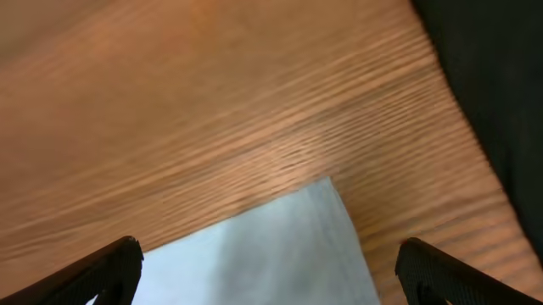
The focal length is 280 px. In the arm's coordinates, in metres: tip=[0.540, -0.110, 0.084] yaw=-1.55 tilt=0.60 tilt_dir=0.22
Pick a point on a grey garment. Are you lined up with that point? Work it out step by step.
Grey garment: at (277, 255)
Where the gripper would land if lowered vertically: (287, 225)
Offset right in the image ≈ -0.007 m
Offset up in the image ≈ -0.020 m
Image right, in the arm's axes = (cos(yaw), sin(yaw)) = (cos(-1.55), sin(-1.55)) = (0.021, -1.000)
Image up, in the arm's axes = (-sin(yaw), cos(yaw)) = (1.000, 0.021)
Move = offset right * image right + offset up * image up = -0.007 * (0.021, -1.000) + (-0.020) * (1.000, 0.021) = (-0.020, 0.007) m
Target = tip + move = (0.540, -0.110) + (-0.020, 0.007) = (0.520, -0.103) m
Length of the move = sqrt((-0.020)^2 + 0.007^2) = 0.021 m
Lined up (within 0.02 m)? 0.021 >= 0.02, so no
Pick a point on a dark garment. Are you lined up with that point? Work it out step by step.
Dark garment: at (485, 32)
Where the gripper would land if lowered vertically: (287, 225)
Offset right in the image ≈ 0.129 m
Offset up in the image ≈ 0.122 m
Image right, in the arm's axes = (cos(yaw), sin(yaw)) = (cos(-1.55), sin(-1.55)) = (0.021, -1.000)
Image up, in the arm's axes = (-sin(yaw), cos(yaw)) = (1.000, 0.021)
Move = offset right * image right + offset up * image up = 0.129 * (0.021, -1.000) + 0.122 * (1.000, 0.021) = (0.125, -0.126) m
Target = tip + move = (0.540, -0.110) + (0.125, -0.126) = (0.665, -0.236) m
Length of the move = sqrt(0.125^2 + (-0.126)^2) = 0.177 m
Lined up (within 0.02 m)? 0.177 >= 0.02, so no
